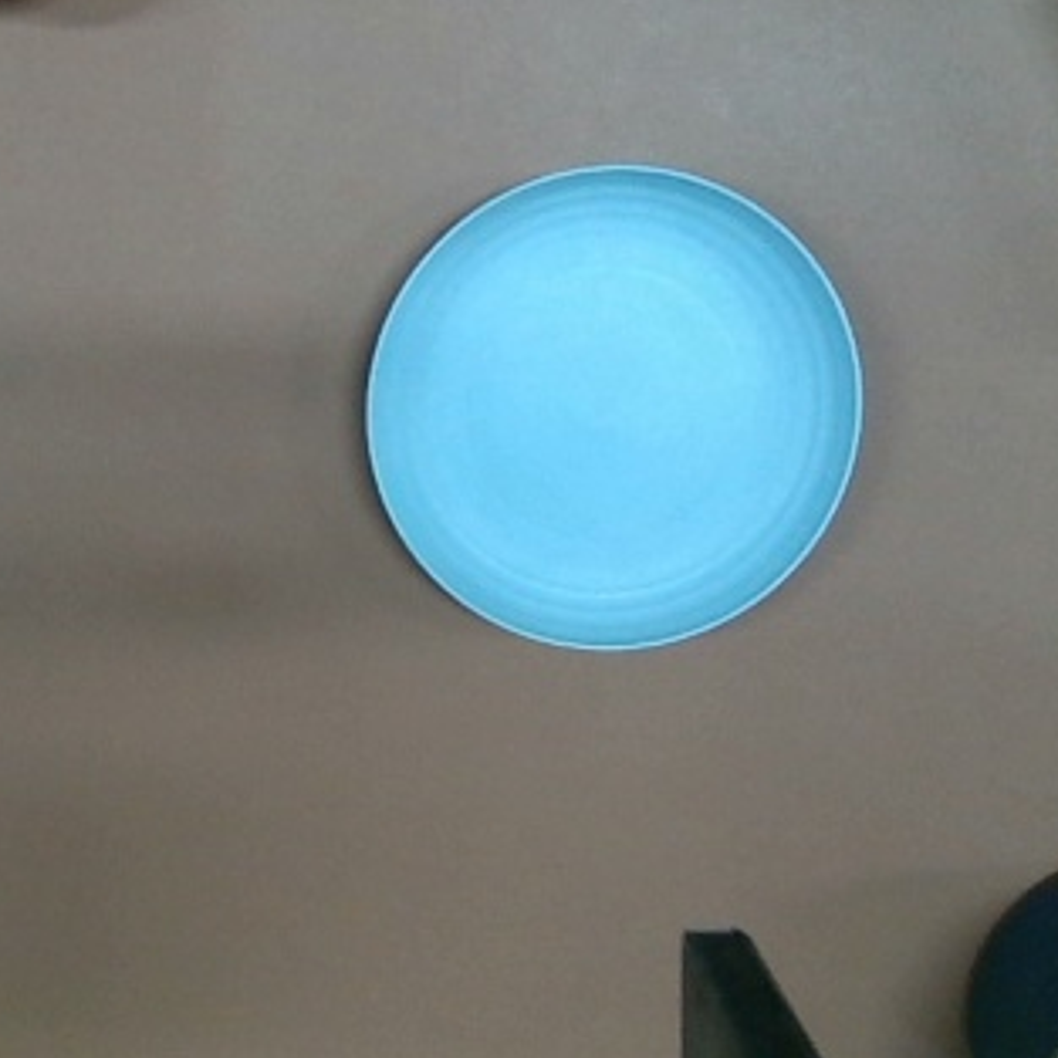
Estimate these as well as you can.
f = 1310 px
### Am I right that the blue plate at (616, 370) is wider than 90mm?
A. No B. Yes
B

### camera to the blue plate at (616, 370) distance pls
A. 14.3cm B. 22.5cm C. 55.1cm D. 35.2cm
C

